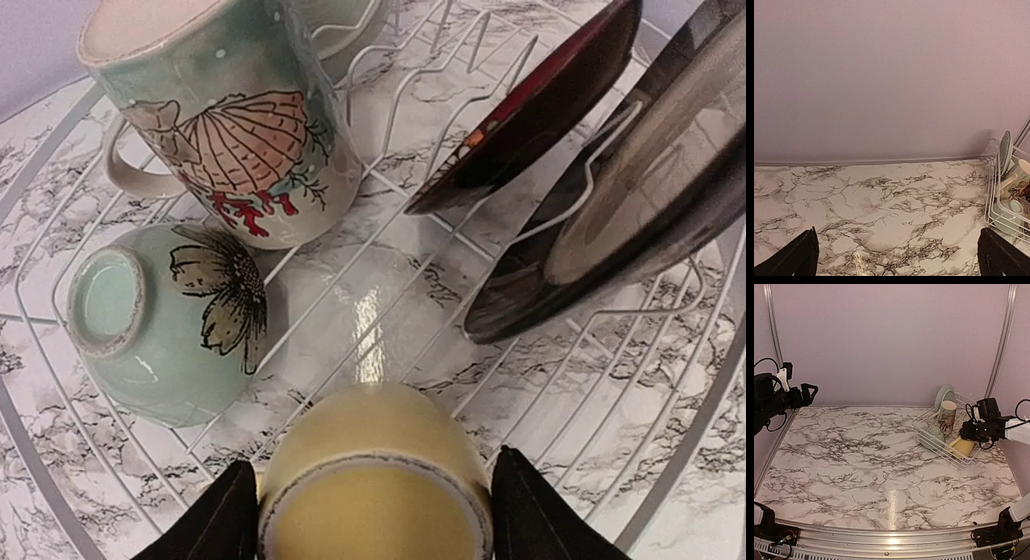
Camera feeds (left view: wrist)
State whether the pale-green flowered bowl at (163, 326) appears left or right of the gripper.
left
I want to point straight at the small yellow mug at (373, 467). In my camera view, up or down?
up
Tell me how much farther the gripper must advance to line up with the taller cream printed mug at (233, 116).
about 7.1 centimetres
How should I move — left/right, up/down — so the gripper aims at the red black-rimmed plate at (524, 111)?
right: 4.7 centimetres and up: 8.5 centimetres
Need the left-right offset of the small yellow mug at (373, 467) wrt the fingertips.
right: 0.1 centimetres
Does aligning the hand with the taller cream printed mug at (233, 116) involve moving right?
nope
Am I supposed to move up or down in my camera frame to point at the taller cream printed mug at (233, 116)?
up
